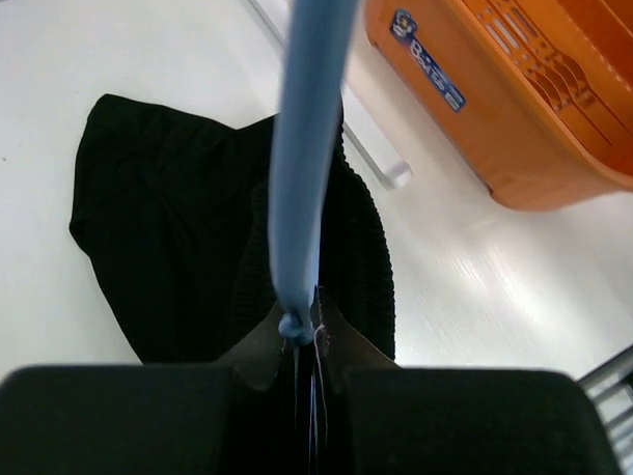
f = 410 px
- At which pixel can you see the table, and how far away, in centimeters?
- x=498, y=271, 47 cm
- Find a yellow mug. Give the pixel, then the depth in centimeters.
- I can't find the yellow mug in this picture.
